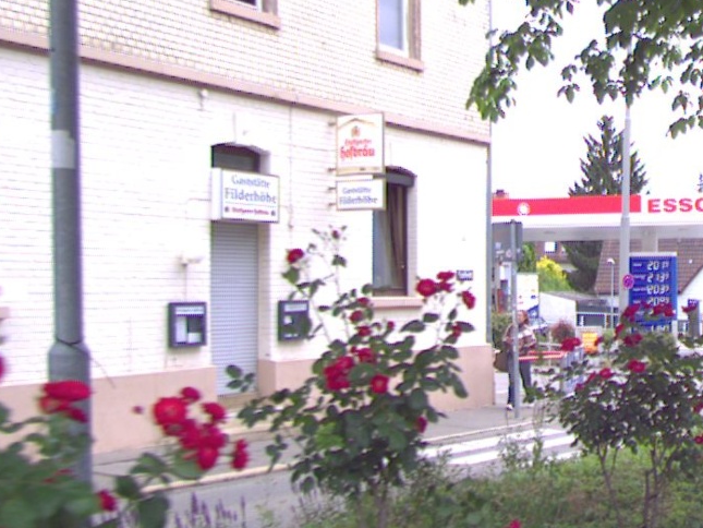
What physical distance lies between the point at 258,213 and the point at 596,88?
309 inches

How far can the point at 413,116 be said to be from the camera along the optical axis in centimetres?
1685

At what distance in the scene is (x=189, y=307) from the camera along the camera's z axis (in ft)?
44.4

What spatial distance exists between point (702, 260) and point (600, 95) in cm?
6523

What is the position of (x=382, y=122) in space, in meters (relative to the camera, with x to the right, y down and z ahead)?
(0.46, -1.83, 14.96)

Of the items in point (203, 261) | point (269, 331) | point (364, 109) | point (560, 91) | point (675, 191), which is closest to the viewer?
point (560, 91)

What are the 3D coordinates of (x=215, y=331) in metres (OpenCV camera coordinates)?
(-1.62, 0.80, 14.17)

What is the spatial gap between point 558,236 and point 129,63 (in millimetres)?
34997

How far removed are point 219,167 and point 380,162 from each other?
3.28 meters

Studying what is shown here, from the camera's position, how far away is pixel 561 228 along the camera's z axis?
39.9 metres

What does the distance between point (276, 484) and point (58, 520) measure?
2124mm

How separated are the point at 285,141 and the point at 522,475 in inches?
339

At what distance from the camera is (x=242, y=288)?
1457 centimetres

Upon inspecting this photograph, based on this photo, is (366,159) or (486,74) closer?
(486,74)

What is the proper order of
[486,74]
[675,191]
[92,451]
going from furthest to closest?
[675,191] → [486,74] → [92,451]

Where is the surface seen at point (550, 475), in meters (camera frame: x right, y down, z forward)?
(1.31, 1.34, 7.01)

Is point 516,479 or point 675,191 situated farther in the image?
point 675,191

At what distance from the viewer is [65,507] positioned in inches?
388

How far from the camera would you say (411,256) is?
17109mm

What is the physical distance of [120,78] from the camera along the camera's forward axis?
42.3 ft

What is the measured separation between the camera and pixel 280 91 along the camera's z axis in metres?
14.6

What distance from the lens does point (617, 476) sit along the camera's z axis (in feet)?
22.0

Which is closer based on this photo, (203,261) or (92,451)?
(92,451)
